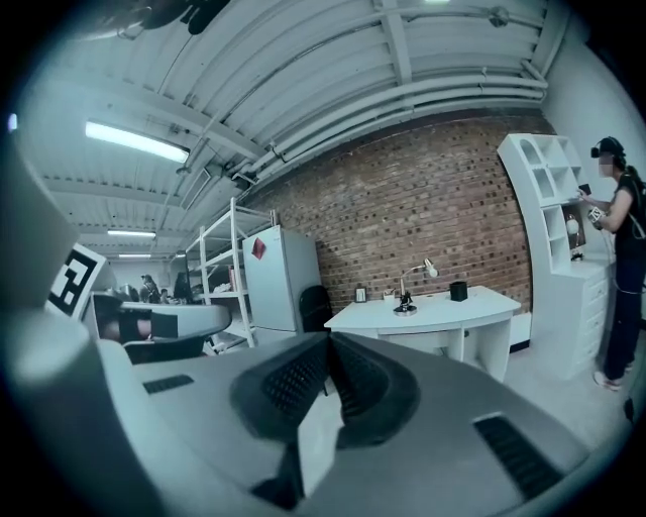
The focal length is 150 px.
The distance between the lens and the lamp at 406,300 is 0.9 meters.
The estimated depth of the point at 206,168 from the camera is 1.7 meters.
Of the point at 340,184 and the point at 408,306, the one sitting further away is the point at 340,184.
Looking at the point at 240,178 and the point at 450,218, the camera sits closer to the point at 450,218.
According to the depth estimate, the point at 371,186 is 1.4 meters from the camera.
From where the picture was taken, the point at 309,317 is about 1.2 meters away.
